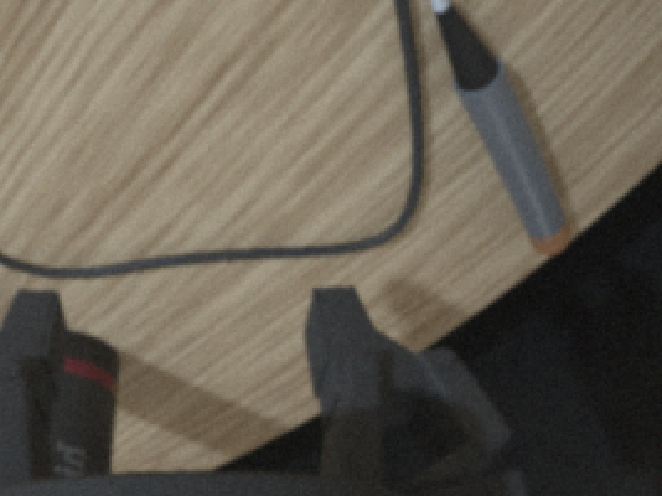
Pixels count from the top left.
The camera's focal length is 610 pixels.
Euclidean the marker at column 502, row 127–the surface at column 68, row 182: 14cm
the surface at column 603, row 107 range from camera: 21cm
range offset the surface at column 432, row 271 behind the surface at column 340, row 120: 7cm
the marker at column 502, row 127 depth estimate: 19cm
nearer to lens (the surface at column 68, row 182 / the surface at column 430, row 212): The surface at column 68, row 182
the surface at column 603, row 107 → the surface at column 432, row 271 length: 10cm
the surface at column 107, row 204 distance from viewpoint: 20cm
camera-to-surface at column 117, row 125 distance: 18cm
